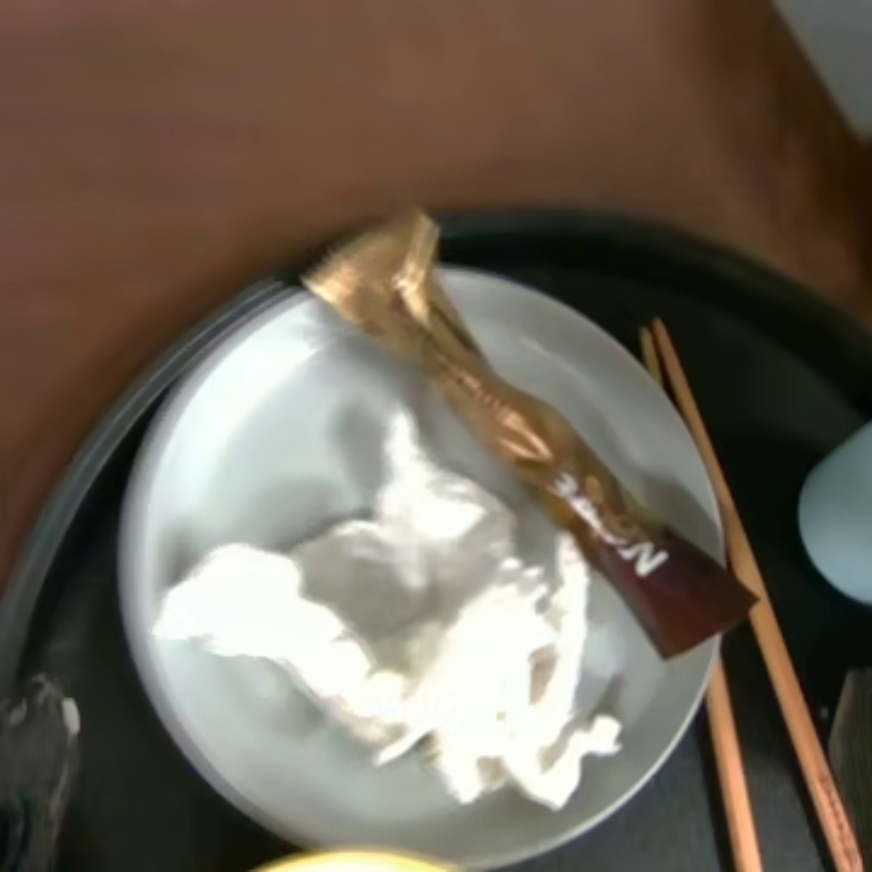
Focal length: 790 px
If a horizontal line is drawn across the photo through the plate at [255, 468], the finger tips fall below it.
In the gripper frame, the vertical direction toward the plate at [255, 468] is down.
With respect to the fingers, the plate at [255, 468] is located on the left.
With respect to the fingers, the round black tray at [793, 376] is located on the right.
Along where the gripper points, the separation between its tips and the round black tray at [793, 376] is 22.7 centimeters.
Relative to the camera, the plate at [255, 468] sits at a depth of 26.0 centimeters.
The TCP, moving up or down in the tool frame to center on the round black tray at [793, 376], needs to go 4.5 centimeters down.
